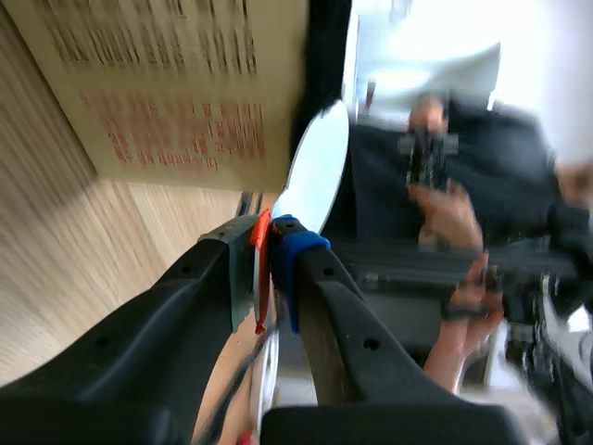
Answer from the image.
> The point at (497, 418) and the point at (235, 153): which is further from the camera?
The point at (235, 153).
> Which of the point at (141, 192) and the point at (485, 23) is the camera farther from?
The point at (485, 23).
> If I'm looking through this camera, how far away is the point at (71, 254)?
Approx. 161 mm.
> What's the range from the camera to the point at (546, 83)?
Approx. 2202 mm.
